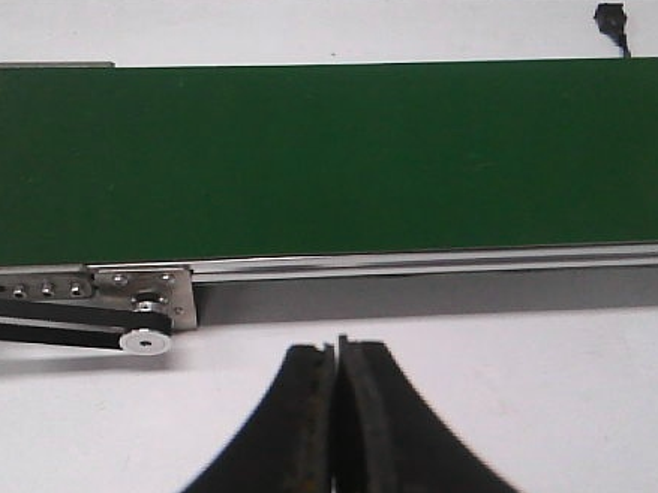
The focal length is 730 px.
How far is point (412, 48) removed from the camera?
592 millimetres

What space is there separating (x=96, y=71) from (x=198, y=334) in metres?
0.178

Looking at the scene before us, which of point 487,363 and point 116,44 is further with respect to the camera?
point 116,44

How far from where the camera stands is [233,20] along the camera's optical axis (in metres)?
0.601

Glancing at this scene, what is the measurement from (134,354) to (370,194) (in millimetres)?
166

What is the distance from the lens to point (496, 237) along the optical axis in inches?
15.86

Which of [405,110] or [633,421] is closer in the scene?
[633,421]

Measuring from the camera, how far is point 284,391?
102 mm

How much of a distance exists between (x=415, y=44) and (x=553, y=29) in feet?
0.396

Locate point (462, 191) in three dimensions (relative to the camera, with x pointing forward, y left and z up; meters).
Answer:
(0.420, -0.077, 0.032)

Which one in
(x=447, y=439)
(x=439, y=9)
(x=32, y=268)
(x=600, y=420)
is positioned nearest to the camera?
(x=447, y=439)

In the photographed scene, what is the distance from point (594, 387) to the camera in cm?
43.2

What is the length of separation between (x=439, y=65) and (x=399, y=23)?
0.150 meters

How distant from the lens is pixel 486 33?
23.90 inches

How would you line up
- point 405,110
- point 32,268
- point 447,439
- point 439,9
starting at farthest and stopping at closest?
point 439,9 > point 405,110 > point 32,268 > point 447,439

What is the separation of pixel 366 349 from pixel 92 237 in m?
0.306

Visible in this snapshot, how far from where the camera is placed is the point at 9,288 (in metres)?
0.381

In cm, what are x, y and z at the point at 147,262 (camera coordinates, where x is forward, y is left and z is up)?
(38.5, 9.5, -0.9)

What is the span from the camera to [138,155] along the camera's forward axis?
426mm

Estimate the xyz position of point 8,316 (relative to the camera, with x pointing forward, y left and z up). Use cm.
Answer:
(37.1, 16.0, -3.5)

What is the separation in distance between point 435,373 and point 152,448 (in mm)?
164

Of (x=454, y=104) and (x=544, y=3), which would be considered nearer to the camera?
(x=454, y=104)

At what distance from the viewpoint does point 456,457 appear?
8.3cm
